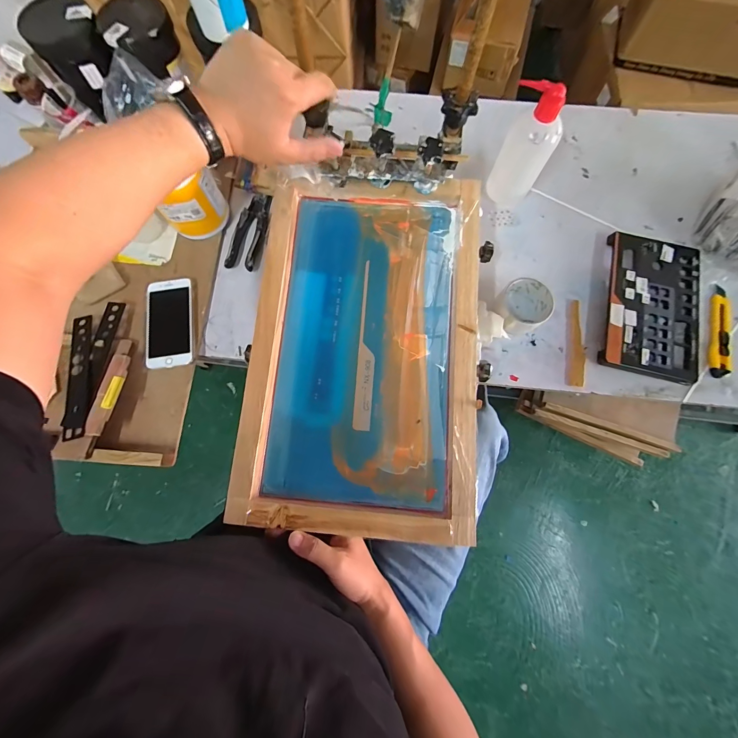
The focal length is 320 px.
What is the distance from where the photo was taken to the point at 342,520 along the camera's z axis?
0.390 m

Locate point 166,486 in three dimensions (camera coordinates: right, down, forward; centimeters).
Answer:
(-71.4, 41.5, 113.7)

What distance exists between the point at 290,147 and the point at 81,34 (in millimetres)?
557

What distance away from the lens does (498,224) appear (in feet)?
2.009

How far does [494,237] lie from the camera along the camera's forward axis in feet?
1.996

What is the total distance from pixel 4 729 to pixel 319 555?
266mm

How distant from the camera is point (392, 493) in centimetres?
42.0

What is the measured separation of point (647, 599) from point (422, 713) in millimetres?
1165

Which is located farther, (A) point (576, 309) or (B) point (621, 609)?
(B) point (621, 609)

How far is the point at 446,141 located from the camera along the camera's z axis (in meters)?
0.463

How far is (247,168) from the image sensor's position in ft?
1.995

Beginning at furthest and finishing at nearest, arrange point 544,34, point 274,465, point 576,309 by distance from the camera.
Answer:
point 544,34 → point 576,309 → point 274,465

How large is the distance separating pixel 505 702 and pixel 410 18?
5.271 feet

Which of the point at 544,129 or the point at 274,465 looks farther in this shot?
the point at 544,129

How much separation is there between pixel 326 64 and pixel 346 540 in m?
1.498

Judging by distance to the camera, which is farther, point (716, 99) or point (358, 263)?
point (716, 99)

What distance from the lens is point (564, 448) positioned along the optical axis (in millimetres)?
1175

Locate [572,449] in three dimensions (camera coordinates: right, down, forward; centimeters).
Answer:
(73.8, 29.4, 117.2)

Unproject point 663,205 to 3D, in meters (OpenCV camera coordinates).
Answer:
(0.561, -0.311, 0.616)

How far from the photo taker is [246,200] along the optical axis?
2.002 ft

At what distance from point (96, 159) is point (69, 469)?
4.315ft

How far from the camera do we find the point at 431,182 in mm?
468

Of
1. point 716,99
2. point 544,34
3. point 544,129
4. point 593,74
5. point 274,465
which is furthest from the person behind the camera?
point 544,34
